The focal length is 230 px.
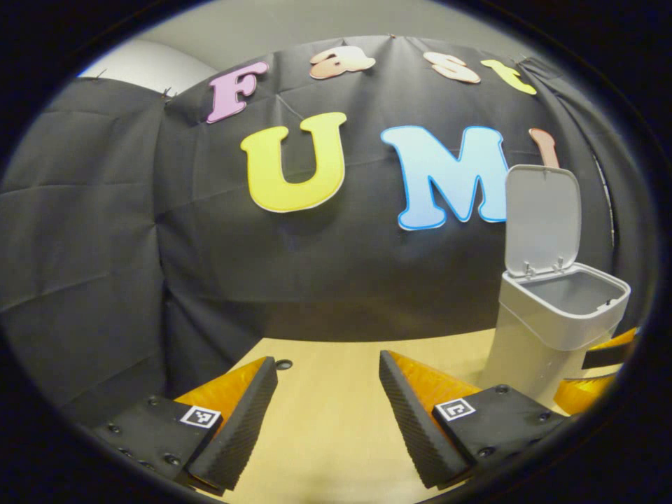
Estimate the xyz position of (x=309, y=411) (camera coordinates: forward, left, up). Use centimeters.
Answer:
(35.5, 4.9, -38.0)

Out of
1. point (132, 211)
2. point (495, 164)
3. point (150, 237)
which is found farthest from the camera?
point (150, 237)

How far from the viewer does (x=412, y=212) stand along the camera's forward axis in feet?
1.775

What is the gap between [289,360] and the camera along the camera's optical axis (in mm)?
565

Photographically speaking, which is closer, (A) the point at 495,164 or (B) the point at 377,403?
(B) the point at 377,403

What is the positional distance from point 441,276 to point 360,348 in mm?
327

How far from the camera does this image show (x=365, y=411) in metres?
0.345

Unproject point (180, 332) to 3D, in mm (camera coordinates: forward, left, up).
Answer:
(724, 654, -384)

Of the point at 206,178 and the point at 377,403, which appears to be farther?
the point at 206,178

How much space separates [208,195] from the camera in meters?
0.658

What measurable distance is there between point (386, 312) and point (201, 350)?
74.1 centimetres

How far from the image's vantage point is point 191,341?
0.718 metres

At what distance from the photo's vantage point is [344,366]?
0.520m

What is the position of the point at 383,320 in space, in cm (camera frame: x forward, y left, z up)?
(58.9, -13.4, -21.7)

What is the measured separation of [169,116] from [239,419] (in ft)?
4.431

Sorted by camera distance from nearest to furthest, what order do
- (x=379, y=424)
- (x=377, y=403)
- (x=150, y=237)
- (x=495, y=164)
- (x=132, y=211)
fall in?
(x=379, y=424), (x=377, y=403), (x=495, y=164), (x=132, y=211), (x=150, y=237)

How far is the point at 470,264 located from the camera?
20.58 inches

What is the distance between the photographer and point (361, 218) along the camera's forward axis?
57.1cm

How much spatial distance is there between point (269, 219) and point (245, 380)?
571 millimetres

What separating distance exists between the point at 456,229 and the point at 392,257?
7.53 inches

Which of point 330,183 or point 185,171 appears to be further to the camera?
point 185,171

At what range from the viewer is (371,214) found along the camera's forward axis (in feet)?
1.857

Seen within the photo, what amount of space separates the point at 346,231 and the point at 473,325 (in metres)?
0.477
